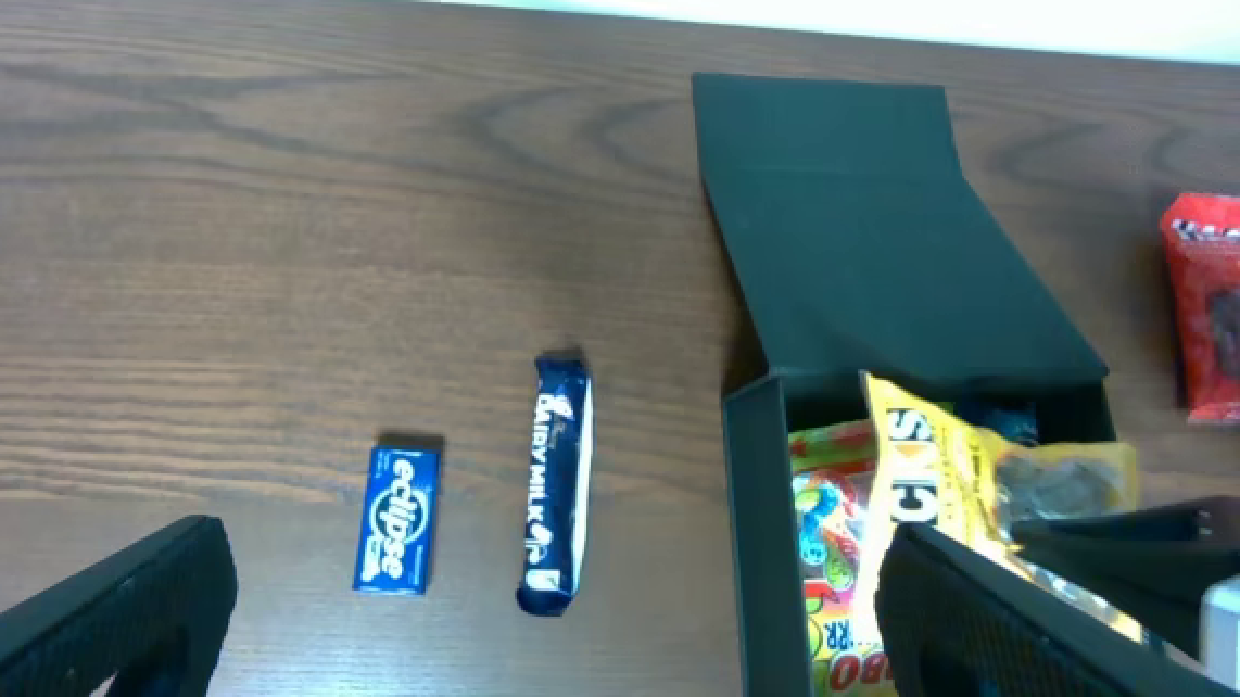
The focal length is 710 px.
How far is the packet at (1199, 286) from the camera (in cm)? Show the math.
Real size ≈ 16.5 cm
Edge pixels: (1199, 194), (1199, 420)
Apparent size = 420 - 194 = 226 px
Distance from the camera = focal length · real size / apparent size = 710 · 16.5 / 226 = 51.8 cm
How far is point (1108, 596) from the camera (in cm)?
26.7
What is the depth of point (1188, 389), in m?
0.48
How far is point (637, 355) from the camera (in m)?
0.45
